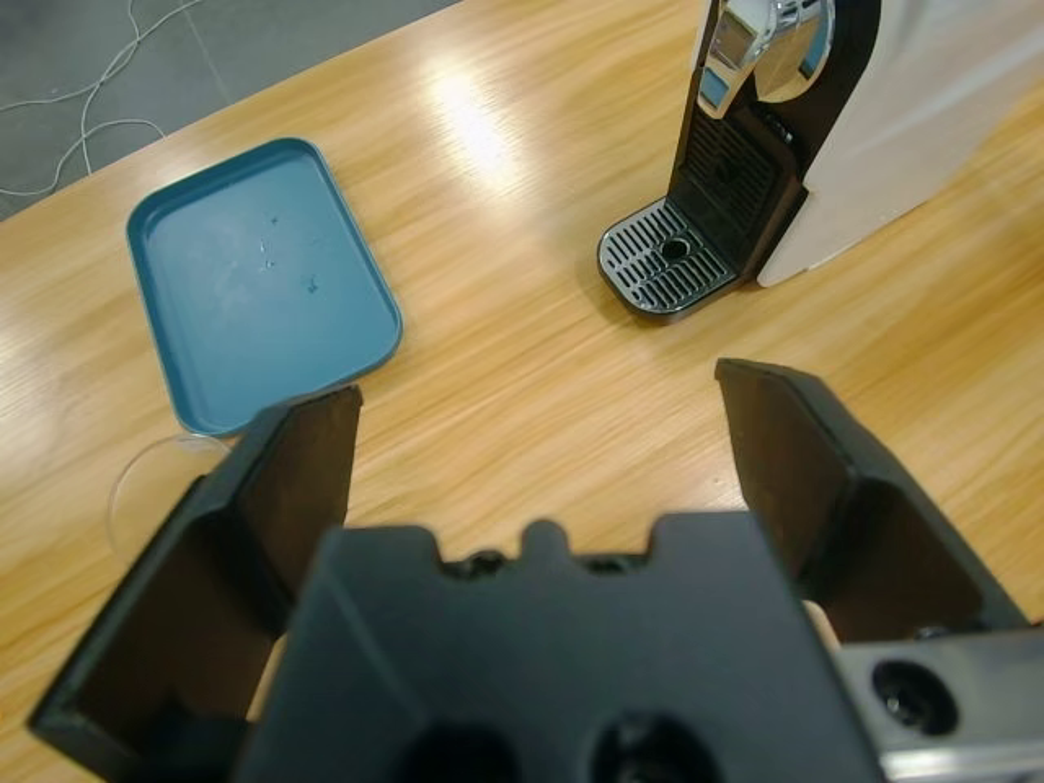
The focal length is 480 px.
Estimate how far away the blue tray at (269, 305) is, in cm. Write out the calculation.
Actual span ≈ 17.0 cm
Edges: (152, 331), (361, 236)
Span in the image = √((361 - 152)² + (331 - 236)²) = 230 px
Distance from the camera = focal length × actual span / span in the image = 480 × 17.0 / 230 = 35.5 cm
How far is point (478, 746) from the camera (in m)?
0.041
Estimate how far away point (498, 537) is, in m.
0.308
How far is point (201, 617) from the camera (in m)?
0.070
